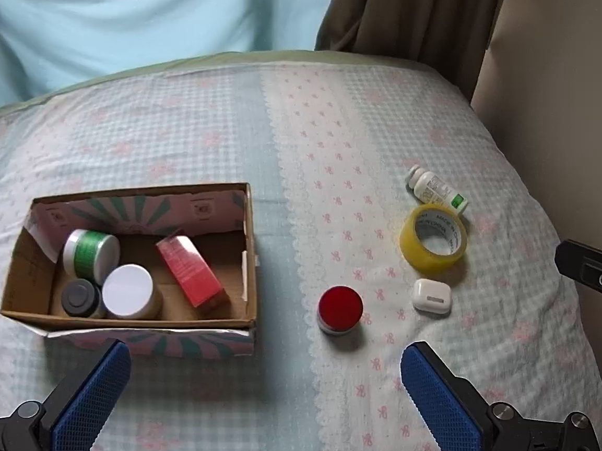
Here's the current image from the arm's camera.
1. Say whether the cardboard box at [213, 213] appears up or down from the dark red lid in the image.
up
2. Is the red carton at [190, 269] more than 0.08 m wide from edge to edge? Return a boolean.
false
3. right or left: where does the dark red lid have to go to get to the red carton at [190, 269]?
left
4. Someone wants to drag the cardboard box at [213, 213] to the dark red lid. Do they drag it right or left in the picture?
right
